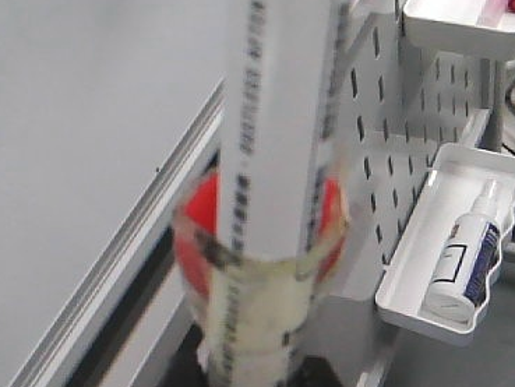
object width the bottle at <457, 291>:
4.4 centimeters
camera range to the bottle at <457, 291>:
57.0 centimeters
